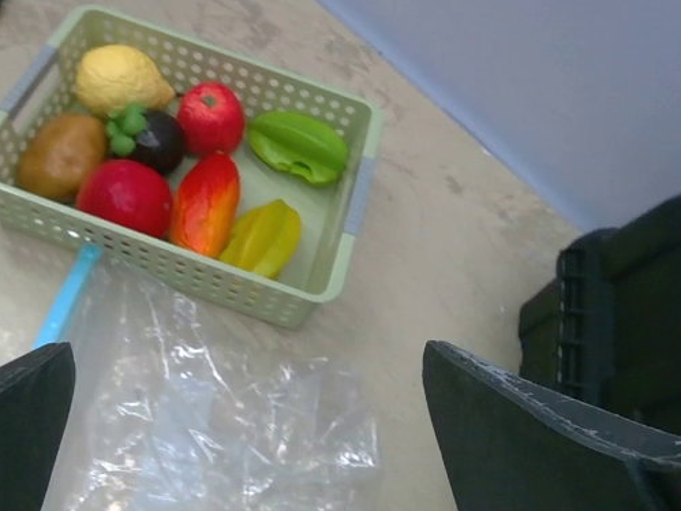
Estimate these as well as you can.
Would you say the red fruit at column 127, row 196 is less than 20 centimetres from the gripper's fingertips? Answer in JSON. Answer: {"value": false}
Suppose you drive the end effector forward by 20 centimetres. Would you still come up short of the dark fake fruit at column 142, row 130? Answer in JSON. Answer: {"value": true}
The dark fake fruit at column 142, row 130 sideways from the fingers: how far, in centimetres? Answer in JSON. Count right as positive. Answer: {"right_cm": -8.8}
